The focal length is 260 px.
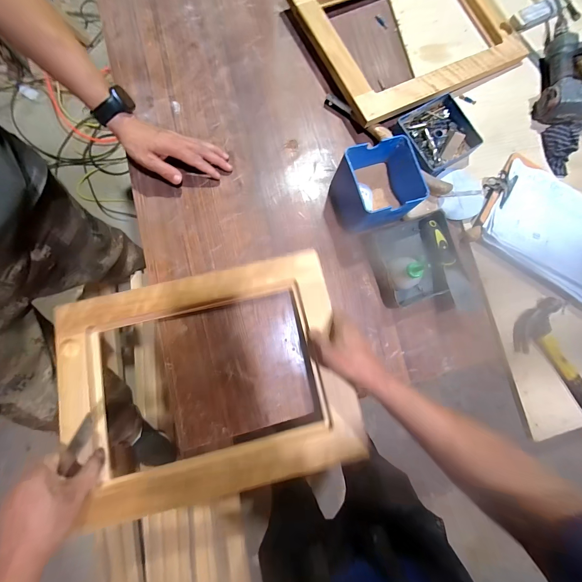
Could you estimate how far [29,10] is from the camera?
331 millimetres

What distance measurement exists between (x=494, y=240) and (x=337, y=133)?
15.36 inches

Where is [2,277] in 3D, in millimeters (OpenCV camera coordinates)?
(-534, -25, 481)

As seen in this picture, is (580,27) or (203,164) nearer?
(203,164)

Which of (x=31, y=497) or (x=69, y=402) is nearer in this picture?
(x=31, y=497)

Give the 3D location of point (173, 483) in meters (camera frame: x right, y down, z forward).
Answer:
(-0.182, 0.298, 0.402)

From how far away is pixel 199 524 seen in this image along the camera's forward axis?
3.018ft

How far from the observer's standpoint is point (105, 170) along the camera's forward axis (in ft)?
4.158

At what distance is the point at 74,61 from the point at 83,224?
0.374m

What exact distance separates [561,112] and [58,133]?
1837 millimetres

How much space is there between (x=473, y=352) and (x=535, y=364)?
0.382 feet

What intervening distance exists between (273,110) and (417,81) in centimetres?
30.5

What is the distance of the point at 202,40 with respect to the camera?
550 mm

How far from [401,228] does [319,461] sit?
461mm

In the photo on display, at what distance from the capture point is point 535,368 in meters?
0.523

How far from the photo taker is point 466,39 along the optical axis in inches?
22.94

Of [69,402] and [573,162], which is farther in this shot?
[573,162]

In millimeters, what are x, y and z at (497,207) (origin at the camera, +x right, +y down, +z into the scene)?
(429, -174, 540)

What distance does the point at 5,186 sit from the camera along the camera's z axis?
1.317ft

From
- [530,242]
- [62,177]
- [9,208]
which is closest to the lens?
[9,208]

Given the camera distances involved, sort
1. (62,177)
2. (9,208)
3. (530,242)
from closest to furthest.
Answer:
(9,208) → (530,242) → (62,177)

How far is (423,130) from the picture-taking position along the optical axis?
0.552 m

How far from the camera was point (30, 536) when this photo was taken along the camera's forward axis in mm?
301
